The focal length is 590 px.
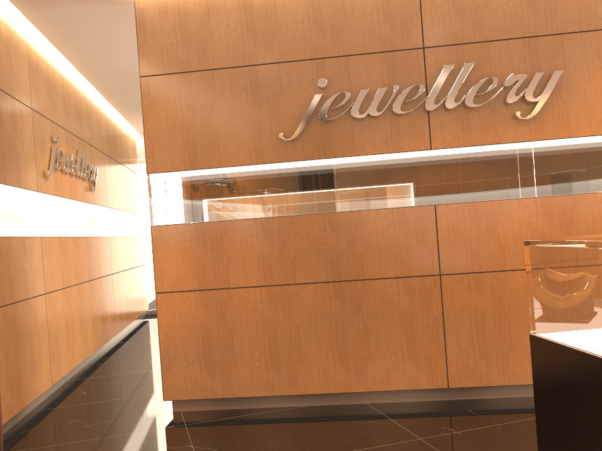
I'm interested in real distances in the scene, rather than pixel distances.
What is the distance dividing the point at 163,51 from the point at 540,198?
300 centimetres

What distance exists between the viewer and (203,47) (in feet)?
14.6

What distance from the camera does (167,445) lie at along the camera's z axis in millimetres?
3776

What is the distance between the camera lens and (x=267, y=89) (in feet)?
14.5

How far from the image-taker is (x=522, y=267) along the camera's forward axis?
426cm

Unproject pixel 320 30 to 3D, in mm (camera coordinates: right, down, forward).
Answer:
(142, -1448, 4386)

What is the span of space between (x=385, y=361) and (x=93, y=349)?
3860mm

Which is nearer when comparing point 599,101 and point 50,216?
point 599,101

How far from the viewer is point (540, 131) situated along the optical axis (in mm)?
4254

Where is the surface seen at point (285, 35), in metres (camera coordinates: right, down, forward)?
(-0.12, -1.42, 4.41)

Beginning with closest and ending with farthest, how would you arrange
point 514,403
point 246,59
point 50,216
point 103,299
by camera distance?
point 514,403, point 246,59, point 50,216, point 103,299

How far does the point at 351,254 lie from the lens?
4.36 meters

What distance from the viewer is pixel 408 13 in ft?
14.2

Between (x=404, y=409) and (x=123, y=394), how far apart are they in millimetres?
2499

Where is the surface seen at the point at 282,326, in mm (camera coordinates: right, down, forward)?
(-139, 758, 4394)

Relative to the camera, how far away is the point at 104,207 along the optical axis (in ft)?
25.8

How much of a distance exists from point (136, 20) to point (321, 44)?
1442mm

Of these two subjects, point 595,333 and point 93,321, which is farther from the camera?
point 93,321

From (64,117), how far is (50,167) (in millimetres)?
921

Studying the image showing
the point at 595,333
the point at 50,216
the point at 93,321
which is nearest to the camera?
the point at 595,333

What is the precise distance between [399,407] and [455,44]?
105 inches

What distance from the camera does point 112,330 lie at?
7712mm
